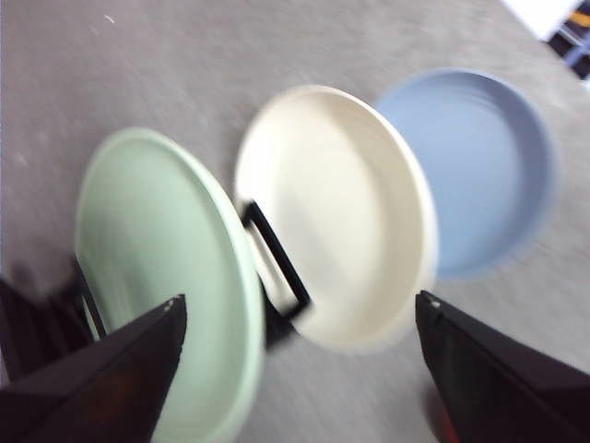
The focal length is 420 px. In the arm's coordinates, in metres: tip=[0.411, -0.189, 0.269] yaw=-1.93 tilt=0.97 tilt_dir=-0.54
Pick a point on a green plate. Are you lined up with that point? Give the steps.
Green plate: pixel (160, 234)
Going straight down, the gripper lands at: (249, 387)
Gap right in the picture ≈ -0.062 m
Gap up in the picture ≈ 0.097 m
Picture right, in the arm's axes = (cos(yaw), sin(yaw)) = (cos(-1.93), sin(-1.93)) = (-0.352, -0.936)
Picture up, in the arm's axes = (-sin(yaw), cos(yaw)) = (0.936, -0.352)
Move = gap right * picture right + gap up * picture up = -0.062 * (-0.352, -0.936) + 0.097 * (0.936, -0.352) = (0.113, 0.024) m
New position = tip + move = (0.411, -0.189) + (0.113, 0.024) = (0.524, -0.165) m
Distance to move = sqrt(0.113^2 + 0.024^2) = 0.116 m
Lined up (within 0.02 m)? 0.116 >= 0.02, so no
